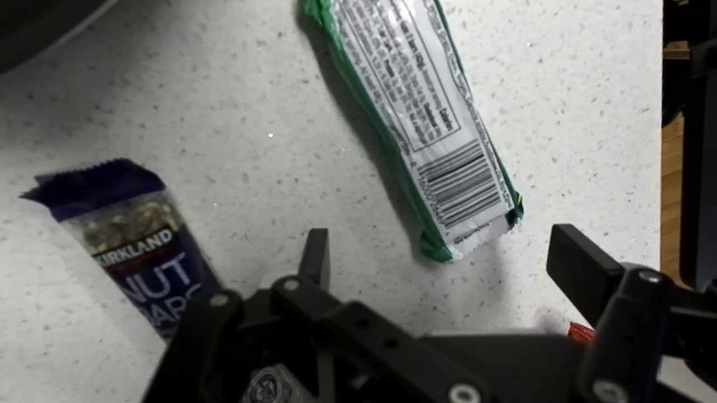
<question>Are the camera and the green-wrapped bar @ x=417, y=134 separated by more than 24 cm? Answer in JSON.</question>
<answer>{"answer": false}</answer>
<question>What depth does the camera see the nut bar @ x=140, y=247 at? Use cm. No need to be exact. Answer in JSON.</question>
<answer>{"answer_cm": 15}</answer>
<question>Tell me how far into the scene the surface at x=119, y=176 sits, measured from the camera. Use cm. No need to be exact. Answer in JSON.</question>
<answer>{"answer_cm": 14}</answer>
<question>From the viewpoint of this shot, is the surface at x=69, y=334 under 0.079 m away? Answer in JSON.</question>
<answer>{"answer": false}</answer>
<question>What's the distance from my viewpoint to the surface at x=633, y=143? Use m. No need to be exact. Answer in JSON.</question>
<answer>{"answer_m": 0.19}</answer>
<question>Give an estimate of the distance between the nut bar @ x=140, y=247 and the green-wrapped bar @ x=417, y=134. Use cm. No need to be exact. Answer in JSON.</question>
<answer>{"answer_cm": 11}</answer>
